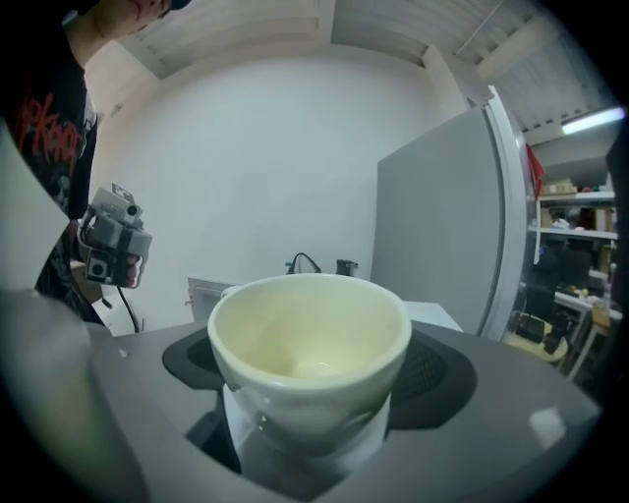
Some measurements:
What depth would a depth sensor at the camera report for pixel <272, 270>? Report lengths in mm. 793 mm
What depth would a depth sensor at the camera report for pixel <223, 229>? Report lengths in mm. 770 mm
What depth would a depth sensor at the camera report for pixel <203, 179>? Report lengths in mm. 739 mm
What depth would a depth sensor at the camera report for pixel <297, 193>? Report lengths in mm. 758 mm
What depth would a depth sensor at the camera report for pixel <326, 210>? Report lengths in mm. 767 mm
